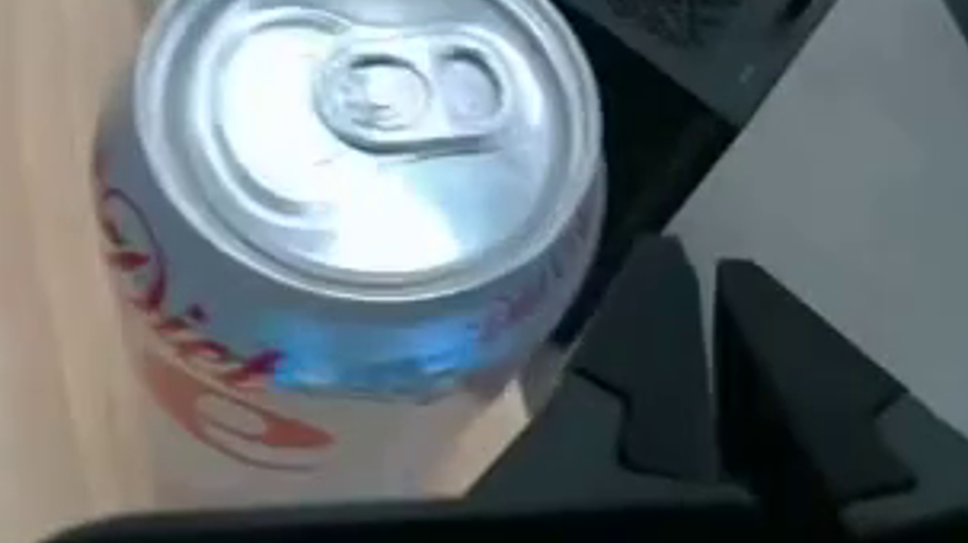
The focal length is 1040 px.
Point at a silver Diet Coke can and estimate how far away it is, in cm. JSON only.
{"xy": [346, 138], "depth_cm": 12.2}
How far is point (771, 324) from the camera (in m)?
0.086
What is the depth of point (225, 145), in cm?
11.7
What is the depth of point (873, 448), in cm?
6.7
